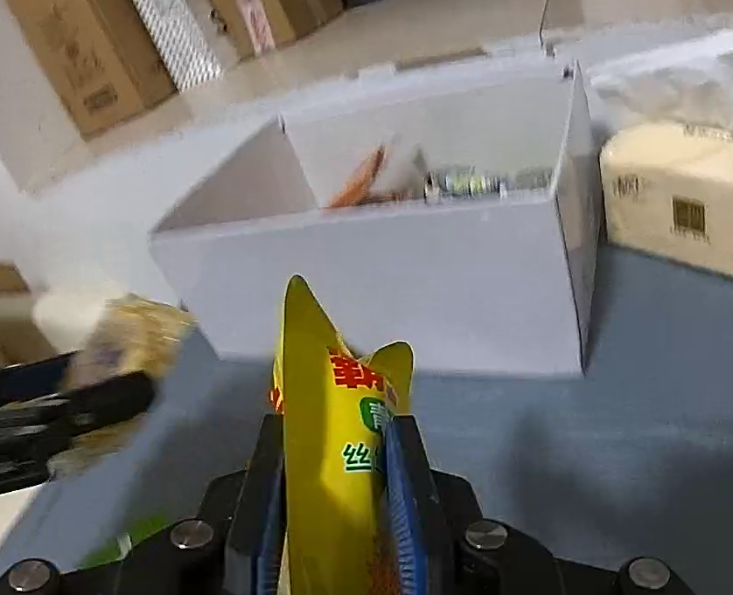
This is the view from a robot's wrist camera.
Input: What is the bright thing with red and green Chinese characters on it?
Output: A yellow food package
Input: From this vantage point, how far off is the blue tablecloth at (693, 460)? Tell me briefly.
Output: The blue tablecloth at (693, 460) sits about 0.221 m away.
Input: I'd like to know the distance between the yellow snack bag at (343, 529) and the blue tablecloth at (693, 460). Tell me briefly.
Output: 0.211 m
Input: Give me the direct distance from the white box at (387, 285) to the point at (301, 323). Tell me briefly.
Output: ~0.181 m
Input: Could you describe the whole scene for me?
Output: Black gripper fingers hold a yellow package with Chinese writing over a blue-grey surface, facing an open white box with a few items inside. A cream-colored pack sits to the right of the box, and a second black gripper on the left holds a blurry golden packet. Cardboard boxes can be seen in the background.
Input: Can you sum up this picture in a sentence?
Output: A gripper holds a bright yellow package in front of an open white box on a blue-grey tabletop.
